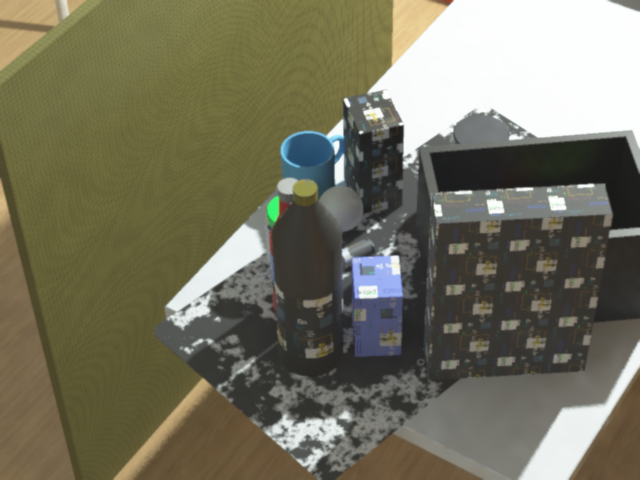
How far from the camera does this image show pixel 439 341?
1883mm

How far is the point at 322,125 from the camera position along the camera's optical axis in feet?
9.360

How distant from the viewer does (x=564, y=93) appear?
2340 millimetres

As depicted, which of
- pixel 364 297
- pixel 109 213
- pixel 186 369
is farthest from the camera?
pixel 186 369

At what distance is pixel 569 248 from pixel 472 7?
2.755 feet

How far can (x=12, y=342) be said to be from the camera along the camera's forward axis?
290.7 centimetres

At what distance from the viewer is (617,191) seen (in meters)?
2.086

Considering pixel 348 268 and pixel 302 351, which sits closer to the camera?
pixel 302 351

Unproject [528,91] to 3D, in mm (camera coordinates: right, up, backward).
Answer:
(336, 240, -2345)

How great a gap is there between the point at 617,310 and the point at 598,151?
22.4 cm

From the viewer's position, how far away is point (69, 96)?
2.085m

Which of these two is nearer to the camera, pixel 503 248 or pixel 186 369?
pixel 503 248

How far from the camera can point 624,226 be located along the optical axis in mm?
2064

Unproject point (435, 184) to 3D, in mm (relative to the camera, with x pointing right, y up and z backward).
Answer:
(155, 75, -1956)

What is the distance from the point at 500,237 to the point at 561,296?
0.468ft

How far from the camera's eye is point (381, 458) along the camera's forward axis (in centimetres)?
269.6

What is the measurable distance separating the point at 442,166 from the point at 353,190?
15.7 centimetres
